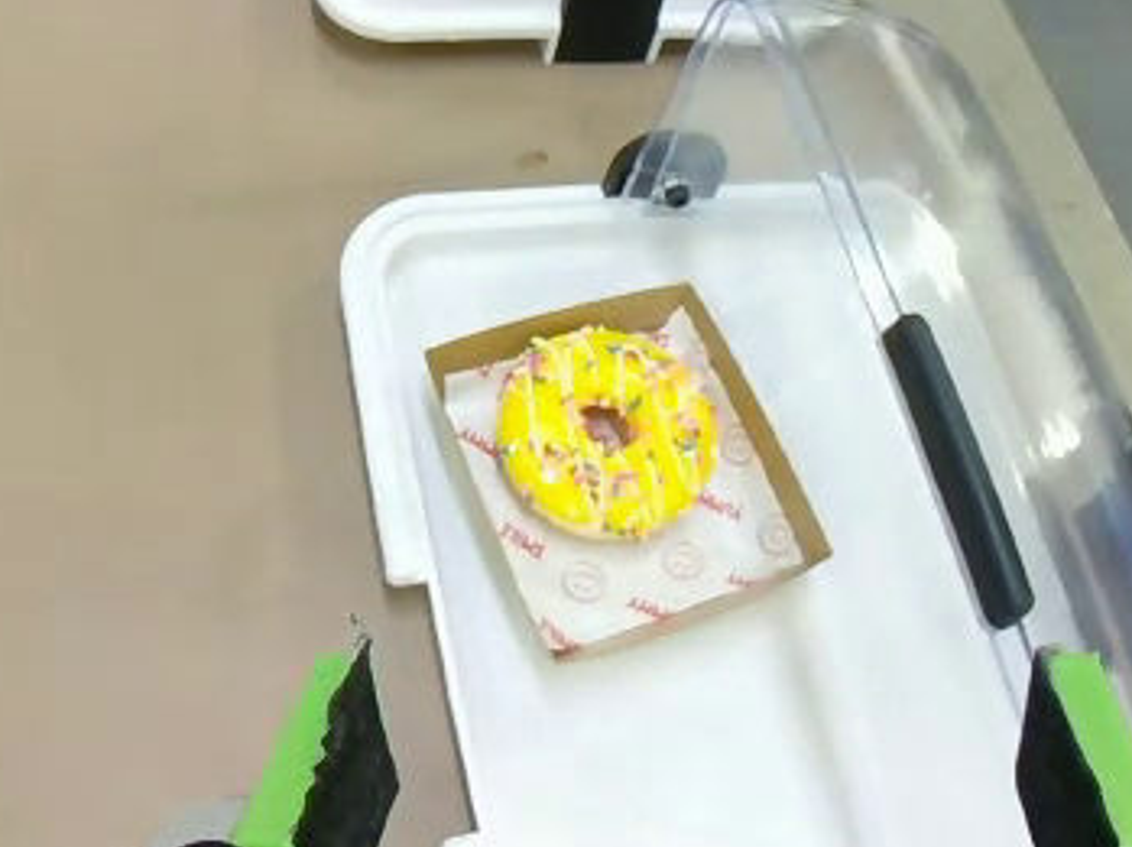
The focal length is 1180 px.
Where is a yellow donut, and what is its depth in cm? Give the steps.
Location: (601, 410)
Opposite edges: (497, 433), (715, 433)
Size in pixels = 715 - 497 = 218 px
Actual size: about 9.2 cm
Depth = focal length * actual size / size in pixels = 1180 * 9.2 / 218 = 49.8 cm
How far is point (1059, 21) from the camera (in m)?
2.34
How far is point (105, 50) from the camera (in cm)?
55.0
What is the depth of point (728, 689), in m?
0.47
